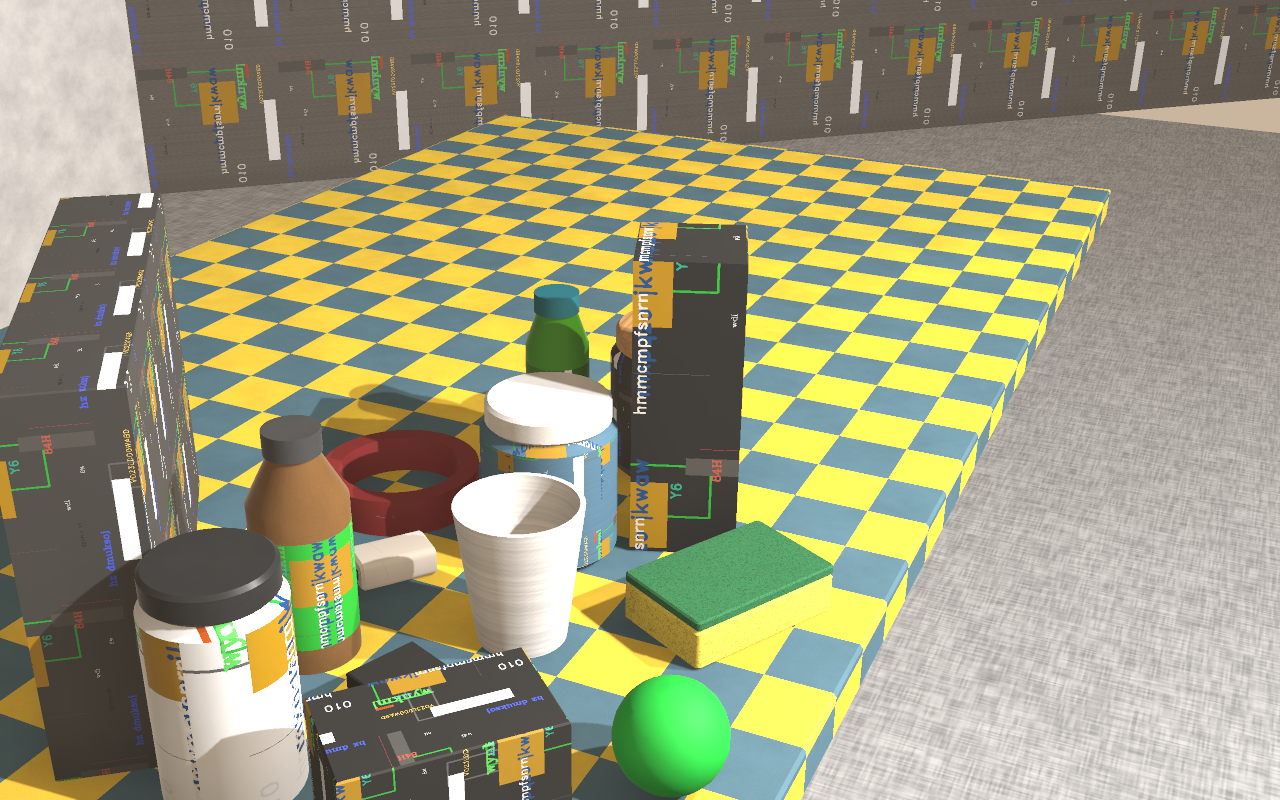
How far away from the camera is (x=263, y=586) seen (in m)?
0.596

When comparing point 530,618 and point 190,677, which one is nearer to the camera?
point 190,677

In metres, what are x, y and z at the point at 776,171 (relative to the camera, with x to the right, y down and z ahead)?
(0.157, -0.263, 1.633)

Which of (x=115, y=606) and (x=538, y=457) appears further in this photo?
(x=538, y=457)

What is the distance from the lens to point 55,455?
59.5 centimetres

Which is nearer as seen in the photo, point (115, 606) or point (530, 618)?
point (115, 606)

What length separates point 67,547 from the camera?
0.613 metres

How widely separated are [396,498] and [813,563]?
25.8 centimetres

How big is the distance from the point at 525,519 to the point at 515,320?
44.2cm

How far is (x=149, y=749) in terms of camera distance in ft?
2.180

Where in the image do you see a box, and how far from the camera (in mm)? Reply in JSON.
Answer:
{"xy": [686, 382], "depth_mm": 808}

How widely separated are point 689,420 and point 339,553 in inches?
8.51

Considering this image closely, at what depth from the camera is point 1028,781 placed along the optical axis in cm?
170.8

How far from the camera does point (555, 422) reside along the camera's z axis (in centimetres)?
78.9

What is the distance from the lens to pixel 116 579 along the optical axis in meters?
0.625

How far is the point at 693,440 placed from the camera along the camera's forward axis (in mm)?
824

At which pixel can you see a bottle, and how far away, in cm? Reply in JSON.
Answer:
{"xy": [309, 539], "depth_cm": 70.7}

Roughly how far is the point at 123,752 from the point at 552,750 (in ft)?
0.744

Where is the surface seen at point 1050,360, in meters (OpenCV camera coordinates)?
(0.839, -0.081, 2.896)
